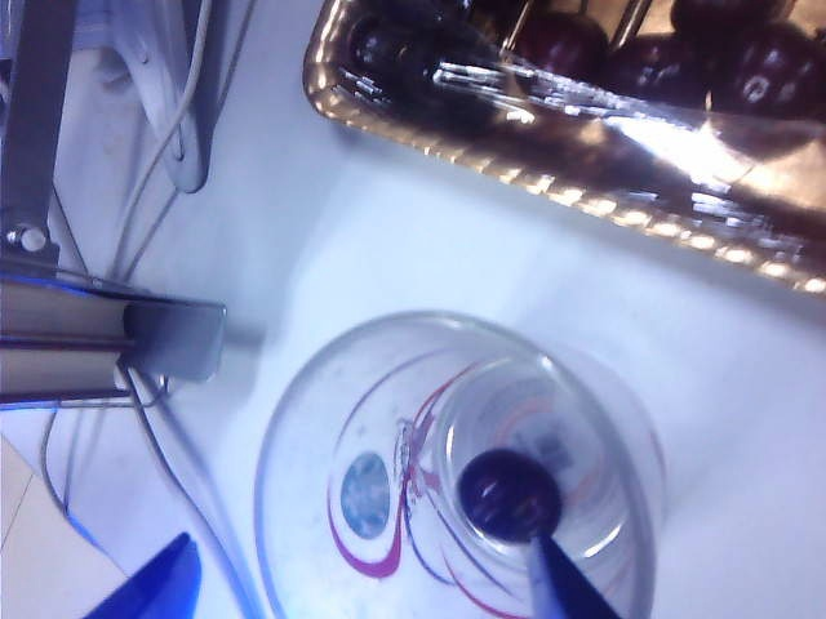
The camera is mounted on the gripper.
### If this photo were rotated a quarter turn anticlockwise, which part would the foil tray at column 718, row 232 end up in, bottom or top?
top

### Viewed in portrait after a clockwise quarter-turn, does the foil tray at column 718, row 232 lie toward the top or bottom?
bottom

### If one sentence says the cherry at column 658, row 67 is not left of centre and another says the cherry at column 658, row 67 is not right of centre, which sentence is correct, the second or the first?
the first

